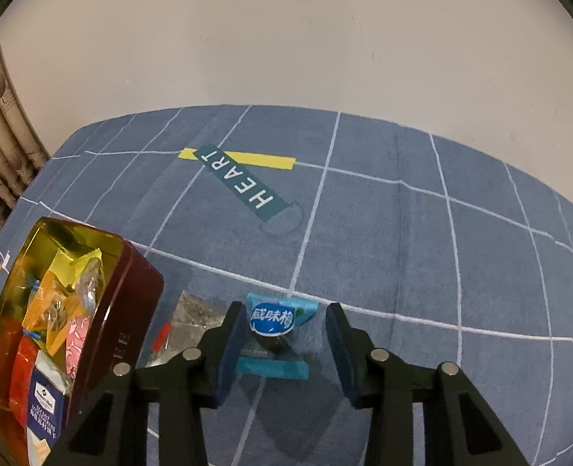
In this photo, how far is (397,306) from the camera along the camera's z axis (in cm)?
14.1

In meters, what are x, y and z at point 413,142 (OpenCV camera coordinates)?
(0.151, -0.109, 0.245)

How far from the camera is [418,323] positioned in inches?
5.19

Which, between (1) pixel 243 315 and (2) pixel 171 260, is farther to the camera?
(2) pixel 171 260

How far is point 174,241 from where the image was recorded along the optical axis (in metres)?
0.182

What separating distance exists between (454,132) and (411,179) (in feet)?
0.433

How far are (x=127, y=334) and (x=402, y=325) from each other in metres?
0.175

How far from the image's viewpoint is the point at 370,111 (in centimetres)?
27.1

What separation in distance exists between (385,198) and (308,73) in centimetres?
19.0

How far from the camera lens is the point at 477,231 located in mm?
169

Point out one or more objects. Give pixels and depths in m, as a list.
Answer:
- plain off-white wall (290,50): 0.237 m
- tin (132,295): 0.125 m
- tablecloth (388,247): 0.167 m

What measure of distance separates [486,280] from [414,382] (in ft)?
0.475

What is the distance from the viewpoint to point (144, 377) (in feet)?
0.191

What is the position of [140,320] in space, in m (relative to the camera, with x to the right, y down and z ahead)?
(-0.097, 0.057, 0.132)

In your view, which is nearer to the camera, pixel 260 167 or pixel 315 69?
pixel 260 167

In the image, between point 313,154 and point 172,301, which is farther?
point 313,154

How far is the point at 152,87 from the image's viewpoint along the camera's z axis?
0.318 metres

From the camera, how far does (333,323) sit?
0.100 m
